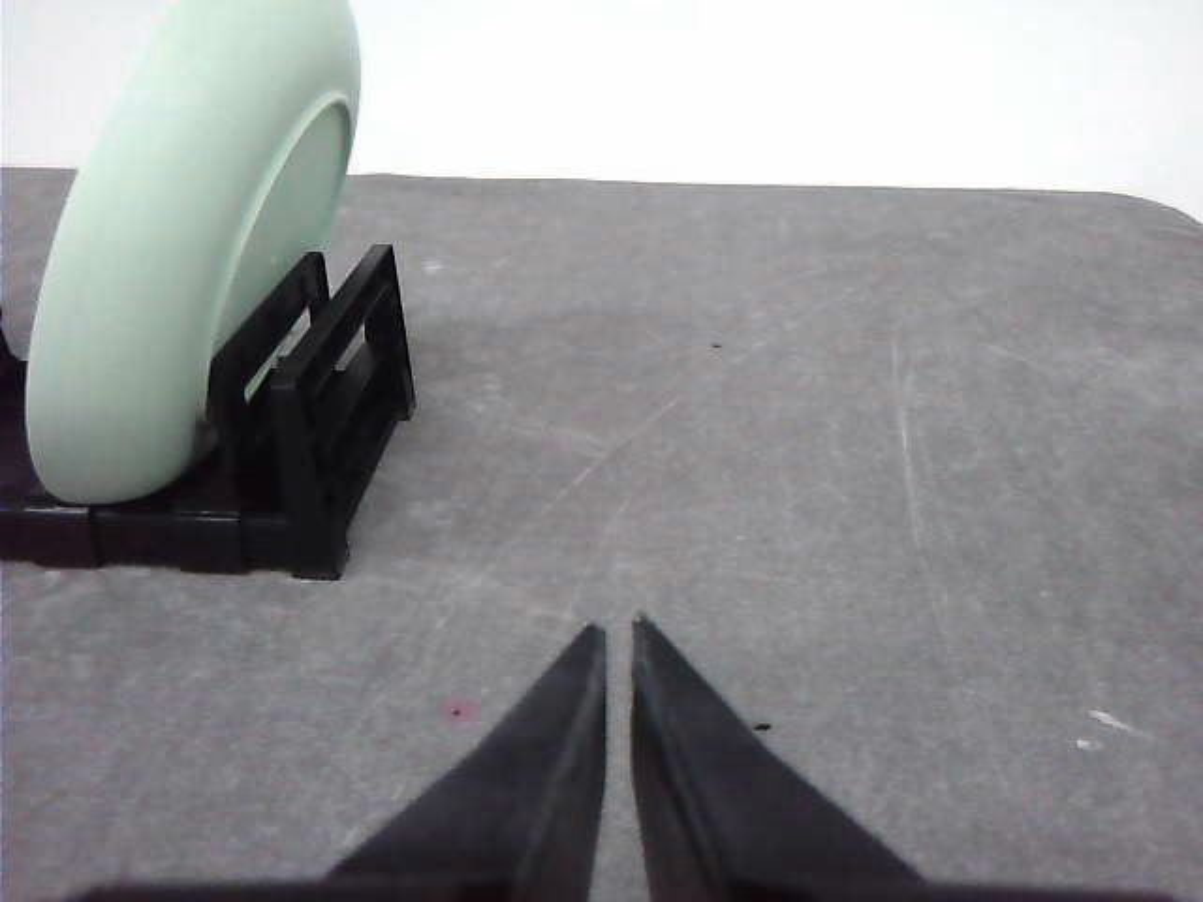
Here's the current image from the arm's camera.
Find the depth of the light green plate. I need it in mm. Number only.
221
